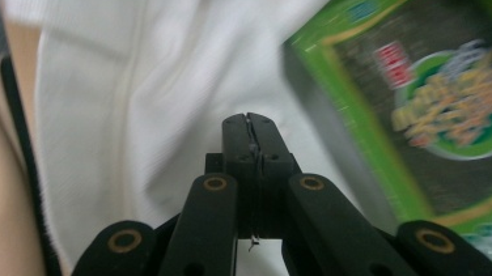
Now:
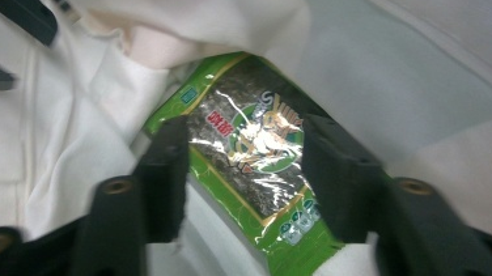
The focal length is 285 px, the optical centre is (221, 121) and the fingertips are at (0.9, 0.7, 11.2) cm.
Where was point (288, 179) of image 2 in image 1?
[480, 173]
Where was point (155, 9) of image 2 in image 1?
out of view
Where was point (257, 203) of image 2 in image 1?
[429, 191]
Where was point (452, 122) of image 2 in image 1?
out of view
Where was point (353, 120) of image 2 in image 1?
out of view
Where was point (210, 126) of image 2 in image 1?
[378, 64]
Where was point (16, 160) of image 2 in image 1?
[125, 21]
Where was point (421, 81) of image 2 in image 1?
out of view
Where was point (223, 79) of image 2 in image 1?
[416, 2]
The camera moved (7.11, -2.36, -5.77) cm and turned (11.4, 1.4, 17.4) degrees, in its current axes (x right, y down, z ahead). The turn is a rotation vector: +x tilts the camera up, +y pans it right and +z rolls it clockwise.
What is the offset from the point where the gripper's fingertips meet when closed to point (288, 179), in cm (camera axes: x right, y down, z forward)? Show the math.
Same point in image 1: (480, 173)
Lens distortion: small
With the camera's turn undone = (480, 173) rotated by (-11.4, -1.4, -17.4) degrees = (487, 150)
Shift in x = 487 - 288 = 199 px
Pixels from centre = 487 - 221 = 266 px
Depth = (focal length · move right - pixels from centre · move ahead) / shift = (285 · 7.11 - 266 · (-5.77)) / 199 = (2026.35 - (-1534.82)) / 199 = 3561.17 / 199 = 17.9 cm
Right of the camera = (x - centre x) · depth / focal length = (288 - 221) · 17.9 / 285 = 4.2 cm
Down from the camera = (y - centre y) · depth / focal length = (179 - 121) · 17.9 / 285 = 3.6 cm
From the fingertips = (right, down, depth) - fingertips = (4.2, 3.6, 17.9) - (0.9, 0.7, 11.2) = (3.3, 2.9, 6.7) cm
Between the fingers? no
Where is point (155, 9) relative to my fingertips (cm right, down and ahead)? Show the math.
Same point in image 1: out of view, so can't triangulate
Depth ≈ 18.3 cm
Right of the camera = (x - centre x) · depth / focal length = (155 - 221) · 18.3 / 285 = -4.2 cm
Down from the camera = (y - centre y) · depth / focal length = (9 - 121) · 18.3 / 285 = -7.2 cm
From the fingertips = (right, down, depth) - fingertips = (-4.2, -7.2, 18.3) - (0.9, 0.7, 11.2) = (-5.1, -7.9, 7.1) cm
Between the fingers? no
